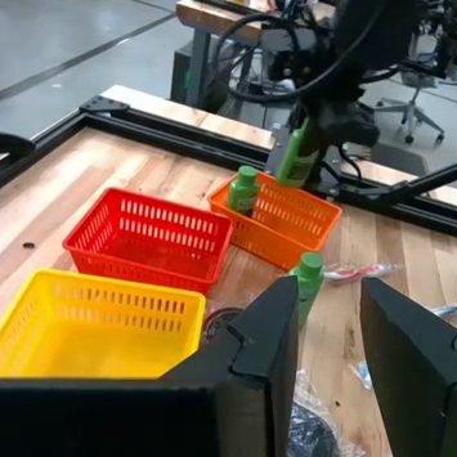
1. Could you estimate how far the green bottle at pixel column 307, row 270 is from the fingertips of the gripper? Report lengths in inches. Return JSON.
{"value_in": 12.0}
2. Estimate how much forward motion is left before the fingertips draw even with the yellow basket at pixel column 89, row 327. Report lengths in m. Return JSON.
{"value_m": 0.240}
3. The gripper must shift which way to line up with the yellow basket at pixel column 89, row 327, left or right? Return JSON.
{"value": "left"}
